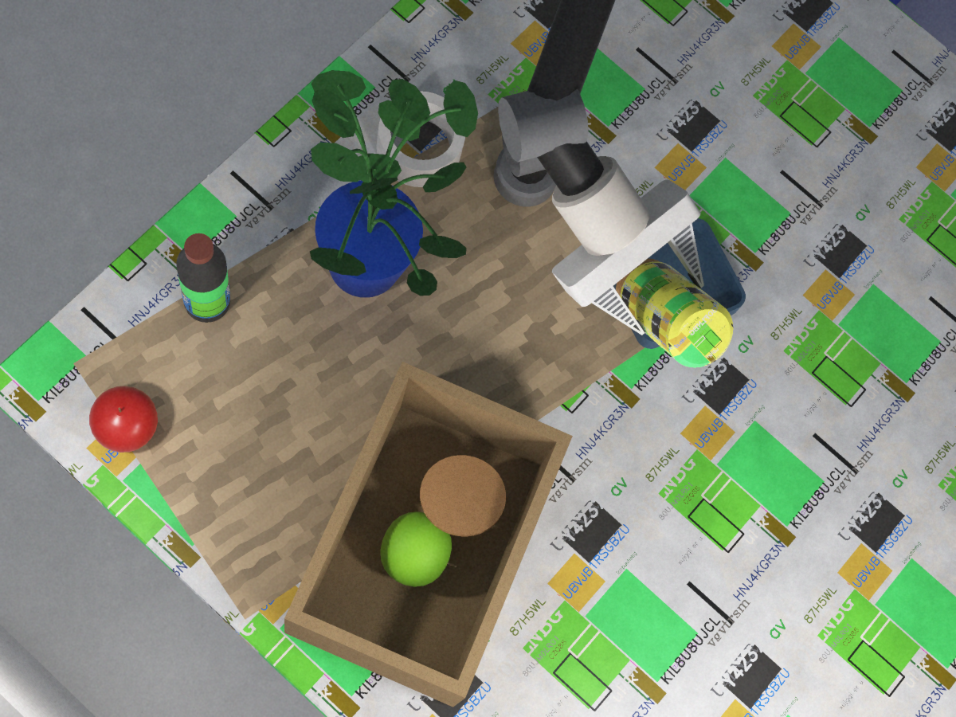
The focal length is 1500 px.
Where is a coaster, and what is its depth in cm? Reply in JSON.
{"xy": [463, 495], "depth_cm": 163.1}
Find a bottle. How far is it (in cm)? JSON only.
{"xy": [203, 279], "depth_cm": 160.8}
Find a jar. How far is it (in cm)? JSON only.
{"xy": [676, 313], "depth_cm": 139.6}
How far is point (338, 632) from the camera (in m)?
1.525
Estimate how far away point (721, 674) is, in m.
1.681
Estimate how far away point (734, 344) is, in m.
1.800
